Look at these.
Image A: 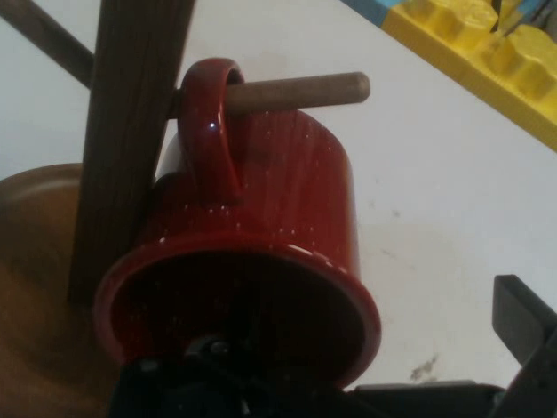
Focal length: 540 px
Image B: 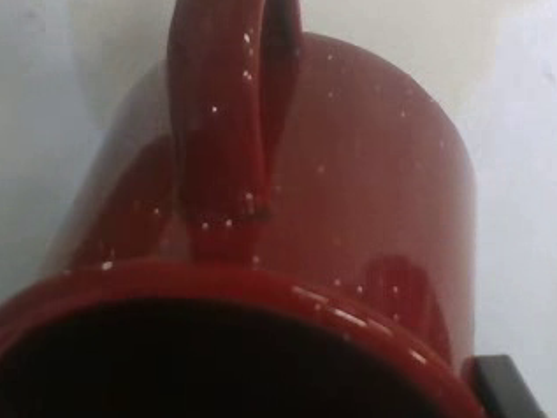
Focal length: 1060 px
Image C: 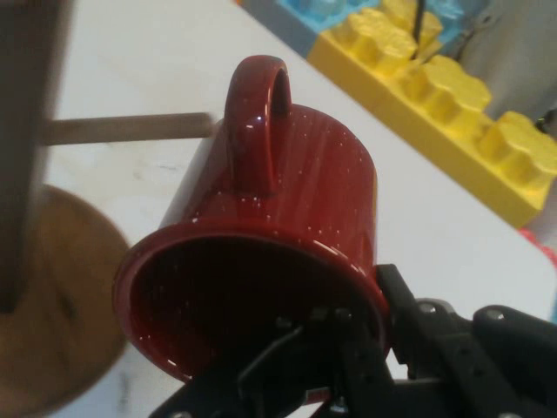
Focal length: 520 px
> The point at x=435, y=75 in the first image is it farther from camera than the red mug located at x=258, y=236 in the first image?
yep
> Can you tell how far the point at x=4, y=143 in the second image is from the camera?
11.3 in
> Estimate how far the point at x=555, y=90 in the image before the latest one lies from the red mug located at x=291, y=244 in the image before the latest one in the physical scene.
6.2 in
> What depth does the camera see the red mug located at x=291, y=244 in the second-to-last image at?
5.7 in
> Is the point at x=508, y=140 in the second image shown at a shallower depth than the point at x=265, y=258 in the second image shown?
nope
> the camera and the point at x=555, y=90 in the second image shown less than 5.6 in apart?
nope
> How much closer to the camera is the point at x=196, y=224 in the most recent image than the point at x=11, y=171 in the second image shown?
5.8 in
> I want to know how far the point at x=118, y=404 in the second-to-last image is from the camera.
8.2 in
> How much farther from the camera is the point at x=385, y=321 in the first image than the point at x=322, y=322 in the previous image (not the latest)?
7.2 in
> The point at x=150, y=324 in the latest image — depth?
7.1 in
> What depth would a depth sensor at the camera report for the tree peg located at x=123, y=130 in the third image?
7.8 in
